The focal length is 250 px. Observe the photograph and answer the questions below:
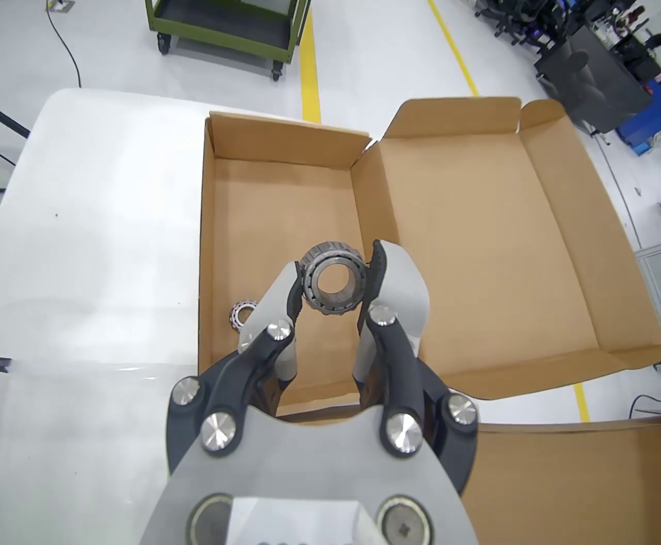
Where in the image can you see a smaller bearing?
(241, 311)

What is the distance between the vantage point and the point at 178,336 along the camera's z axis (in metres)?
0.257

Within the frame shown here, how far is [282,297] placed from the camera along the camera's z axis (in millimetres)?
104

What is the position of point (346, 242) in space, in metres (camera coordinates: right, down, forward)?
(0.030, -0.028, 0.342)

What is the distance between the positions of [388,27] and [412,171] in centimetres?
220.8

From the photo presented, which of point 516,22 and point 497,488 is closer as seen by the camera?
point 497,488

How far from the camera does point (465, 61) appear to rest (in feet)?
6.420

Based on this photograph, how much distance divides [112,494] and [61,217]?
0.947 ft

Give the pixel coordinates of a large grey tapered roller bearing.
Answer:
(334, 284)

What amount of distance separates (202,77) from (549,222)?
1.431 meters

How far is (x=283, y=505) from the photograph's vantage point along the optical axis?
44 millimetres

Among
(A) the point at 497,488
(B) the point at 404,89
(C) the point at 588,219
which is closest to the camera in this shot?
(A) the point at 497,488

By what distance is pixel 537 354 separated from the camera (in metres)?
0.251

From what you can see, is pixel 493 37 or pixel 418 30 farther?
pixel 493 37

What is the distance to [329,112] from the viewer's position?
1269 mm

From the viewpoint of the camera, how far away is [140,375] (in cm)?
23.6

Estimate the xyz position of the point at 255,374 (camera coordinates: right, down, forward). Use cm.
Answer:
(-2.1, 3.4, 7.4)

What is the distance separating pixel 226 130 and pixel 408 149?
0.767 feet

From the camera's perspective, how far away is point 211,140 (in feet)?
0.976
